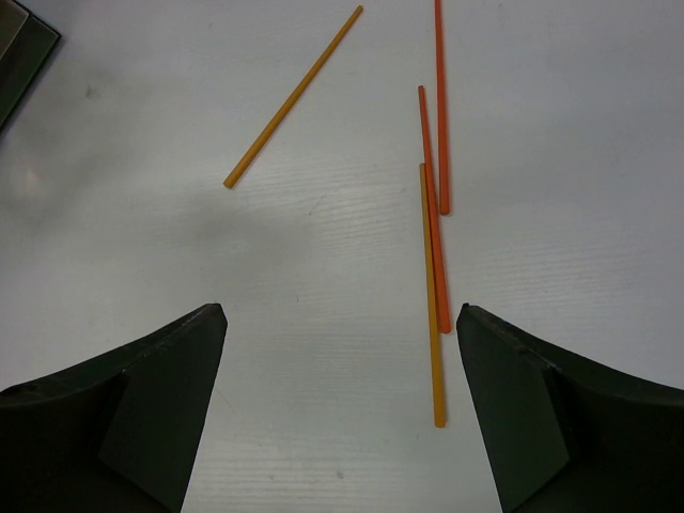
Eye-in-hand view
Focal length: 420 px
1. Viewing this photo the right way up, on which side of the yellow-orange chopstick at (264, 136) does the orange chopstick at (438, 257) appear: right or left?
right
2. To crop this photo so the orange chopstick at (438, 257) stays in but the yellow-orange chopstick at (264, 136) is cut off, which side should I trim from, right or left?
left
